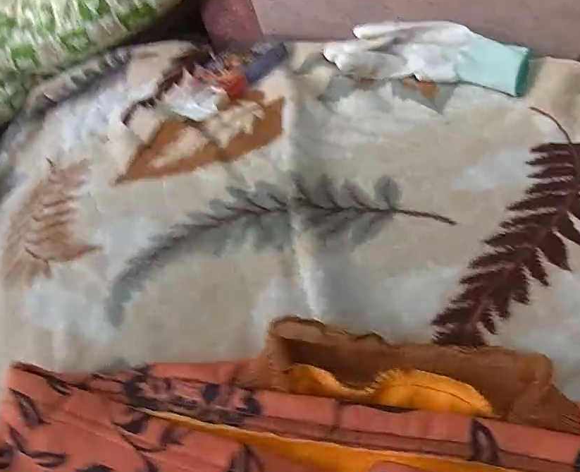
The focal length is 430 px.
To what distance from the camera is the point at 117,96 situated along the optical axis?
473 mm

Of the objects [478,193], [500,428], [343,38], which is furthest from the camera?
[343,38]

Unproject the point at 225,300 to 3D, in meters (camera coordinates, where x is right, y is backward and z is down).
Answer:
(-0.038, -0.253, 0.037)

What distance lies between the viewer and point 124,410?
197mm

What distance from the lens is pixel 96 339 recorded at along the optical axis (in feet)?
0.870

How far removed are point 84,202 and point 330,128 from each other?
22.5 centimetres

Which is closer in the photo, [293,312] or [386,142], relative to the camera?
[293,312]

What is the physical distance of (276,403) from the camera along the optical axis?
0.183m

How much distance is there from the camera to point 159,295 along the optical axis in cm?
27.2

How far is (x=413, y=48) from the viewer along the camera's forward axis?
0.349 m

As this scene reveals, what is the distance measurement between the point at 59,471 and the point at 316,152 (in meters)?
0.260

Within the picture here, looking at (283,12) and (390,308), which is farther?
(283,12)

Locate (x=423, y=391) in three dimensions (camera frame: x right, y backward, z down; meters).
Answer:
(0.059, -0.174, 0.066)

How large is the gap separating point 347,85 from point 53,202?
0.295 metres

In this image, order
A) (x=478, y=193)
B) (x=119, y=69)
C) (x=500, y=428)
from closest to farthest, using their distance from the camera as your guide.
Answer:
(x=500, y=428), (x=478, y=193), (x=119, y=69)

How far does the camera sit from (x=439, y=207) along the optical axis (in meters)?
0.255

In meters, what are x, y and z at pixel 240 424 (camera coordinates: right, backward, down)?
(-0.023, -0.181, 0.084)

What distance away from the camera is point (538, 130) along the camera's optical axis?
0.906 feet

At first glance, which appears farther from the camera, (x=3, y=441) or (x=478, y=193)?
(x=478, y=193)

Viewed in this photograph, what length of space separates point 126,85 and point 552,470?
0.531m

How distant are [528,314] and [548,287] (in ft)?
0.072

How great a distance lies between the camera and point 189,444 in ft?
0.584

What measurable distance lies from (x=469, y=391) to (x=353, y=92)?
264mm
